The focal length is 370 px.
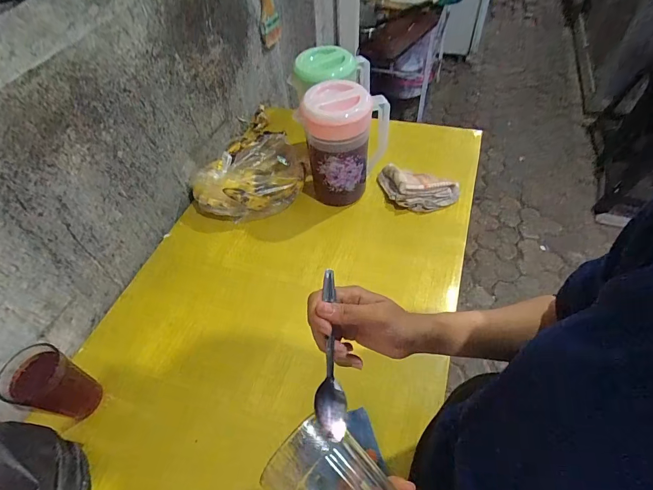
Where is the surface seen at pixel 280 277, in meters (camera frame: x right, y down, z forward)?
(-0.086, 0.061, 0.699)

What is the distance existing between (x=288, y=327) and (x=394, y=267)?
0.224m

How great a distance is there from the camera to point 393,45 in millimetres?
1290

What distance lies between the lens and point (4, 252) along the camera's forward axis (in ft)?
1.646

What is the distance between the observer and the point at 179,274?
2.343ft

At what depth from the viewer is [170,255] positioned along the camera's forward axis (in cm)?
74.0

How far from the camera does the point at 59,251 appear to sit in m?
0.579

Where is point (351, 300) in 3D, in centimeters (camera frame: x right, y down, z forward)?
(2.2, 4.9, 32.7)

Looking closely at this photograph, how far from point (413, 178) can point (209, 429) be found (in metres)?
0.589

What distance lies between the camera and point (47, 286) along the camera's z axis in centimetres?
57.3

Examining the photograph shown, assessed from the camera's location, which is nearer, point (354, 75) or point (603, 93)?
point (354, 75)

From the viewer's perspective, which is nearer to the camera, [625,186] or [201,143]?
[201,143]

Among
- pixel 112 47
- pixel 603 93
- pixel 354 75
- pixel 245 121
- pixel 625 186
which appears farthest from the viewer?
pixel 603 93

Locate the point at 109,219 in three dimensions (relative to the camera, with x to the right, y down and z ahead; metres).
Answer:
(-0.383, -0.045, 0.657)

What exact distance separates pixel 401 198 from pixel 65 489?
2.267 feet

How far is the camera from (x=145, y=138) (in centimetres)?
69.2

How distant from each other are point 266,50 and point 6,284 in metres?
0.839

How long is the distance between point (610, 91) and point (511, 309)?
230.1cm

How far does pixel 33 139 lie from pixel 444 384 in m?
0.673

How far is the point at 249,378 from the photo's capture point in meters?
0.586

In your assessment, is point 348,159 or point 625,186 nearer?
point 348,159

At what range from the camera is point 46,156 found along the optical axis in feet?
1.732

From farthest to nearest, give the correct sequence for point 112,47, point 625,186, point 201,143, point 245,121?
point 625,186
point 245,121
point 201,143
point 112,47
